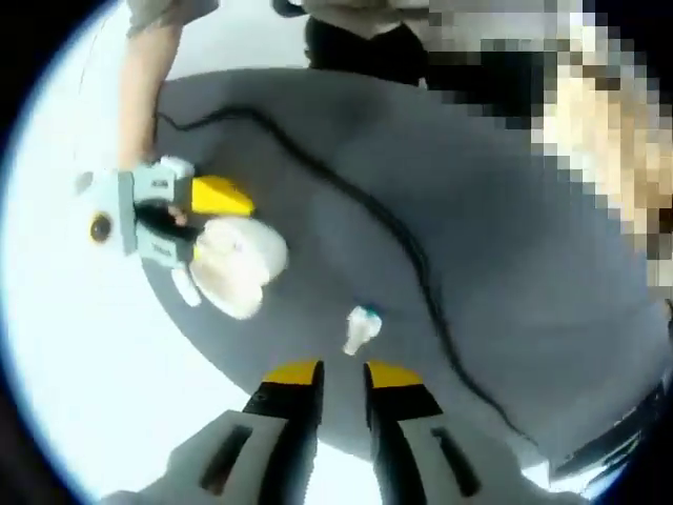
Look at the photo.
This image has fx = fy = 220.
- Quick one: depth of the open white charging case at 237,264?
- 12.4 cm
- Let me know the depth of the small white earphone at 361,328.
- 12.7 cm
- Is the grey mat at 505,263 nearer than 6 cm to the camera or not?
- no
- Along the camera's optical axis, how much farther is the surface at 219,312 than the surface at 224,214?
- 13.2 cm
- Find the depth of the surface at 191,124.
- 13.2 cm
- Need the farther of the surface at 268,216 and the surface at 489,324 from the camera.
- the surface at 268,216
